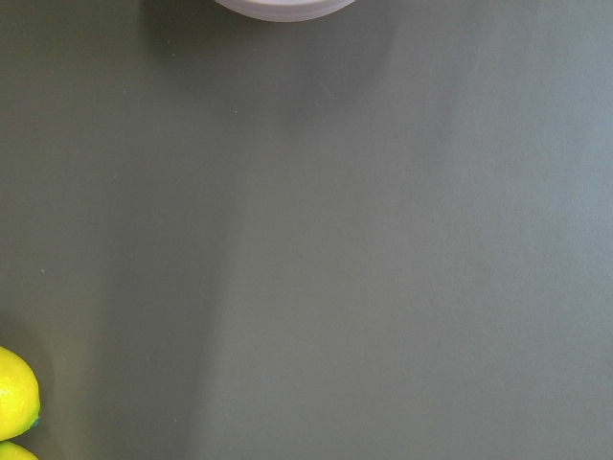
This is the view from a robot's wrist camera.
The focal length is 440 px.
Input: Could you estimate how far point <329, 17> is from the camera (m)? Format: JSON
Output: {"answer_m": 0.362}
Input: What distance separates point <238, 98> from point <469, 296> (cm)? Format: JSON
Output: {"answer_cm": 25.3}
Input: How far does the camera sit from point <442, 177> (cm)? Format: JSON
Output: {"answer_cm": 37.0}
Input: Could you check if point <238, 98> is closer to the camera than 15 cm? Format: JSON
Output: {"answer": false}
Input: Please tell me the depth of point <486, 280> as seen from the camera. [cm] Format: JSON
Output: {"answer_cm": 37.4}
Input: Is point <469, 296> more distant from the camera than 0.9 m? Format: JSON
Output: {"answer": false}
